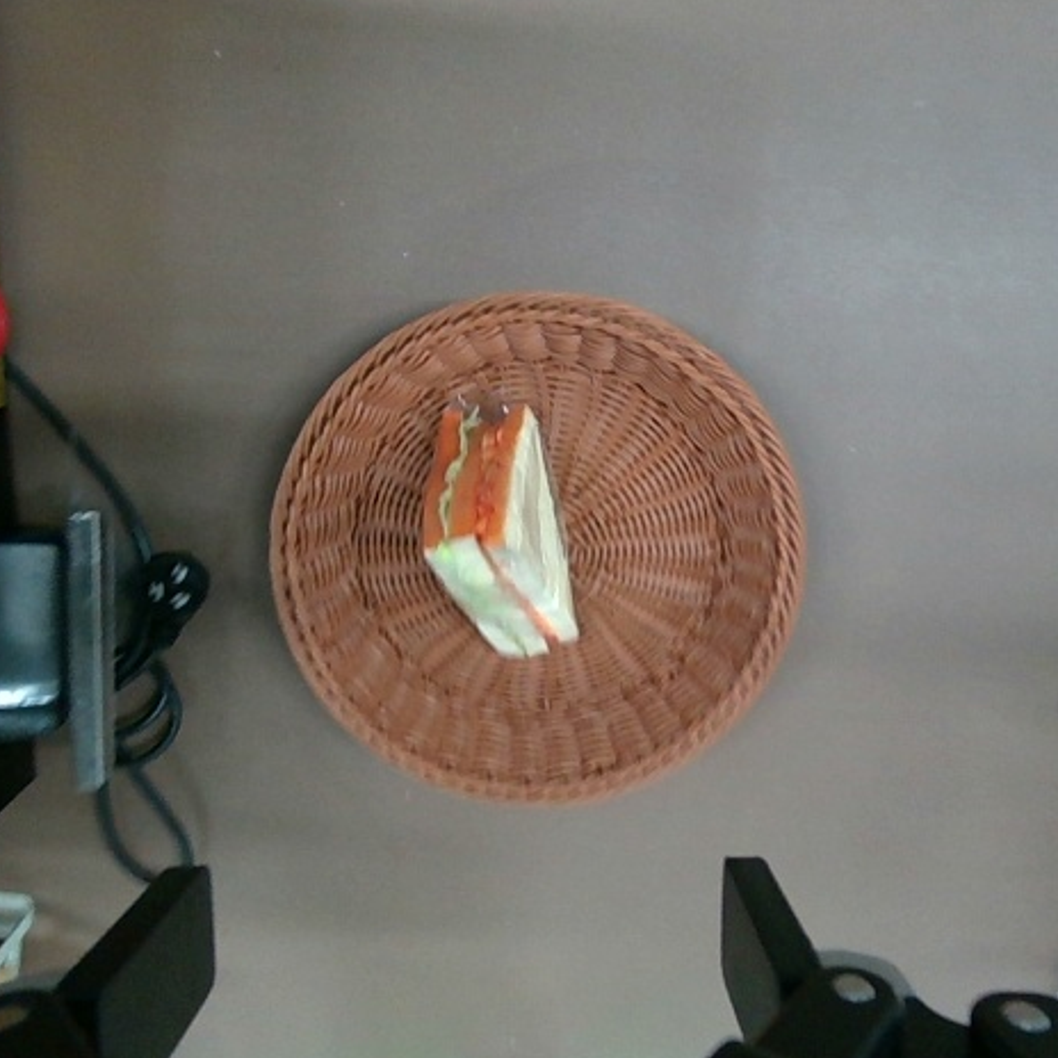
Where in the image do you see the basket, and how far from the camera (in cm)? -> (x=646, y=664), 54.8cm
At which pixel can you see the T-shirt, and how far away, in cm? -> no T-shirt in this image
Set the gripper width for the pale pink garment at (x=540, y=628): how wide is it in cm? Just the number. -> not in view
